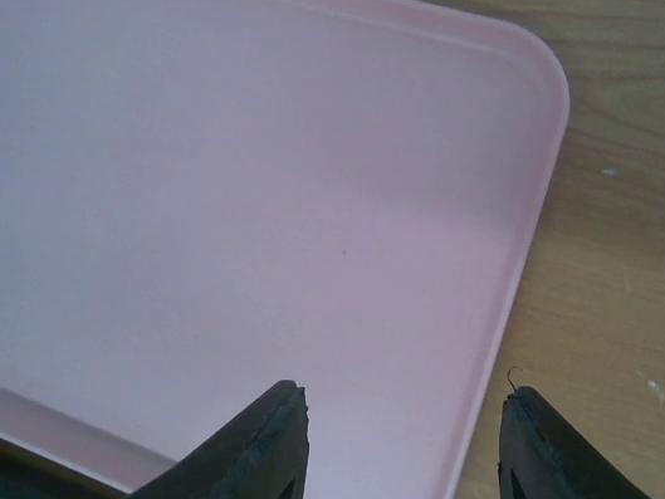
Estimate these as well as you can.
lateral offset of the pink tray seen at x=274, y=175 from the gripper fingers?
(A) 5.8 cm right
(B) 5.8 cm left
B
How far ahead along the tool axis is the pink tray seen at x=274, y=175 from the TCP?
(A) 8.8 cm
(B) 6.1 cm
(C) 12.9 cm
(D) 4.1 cm
C
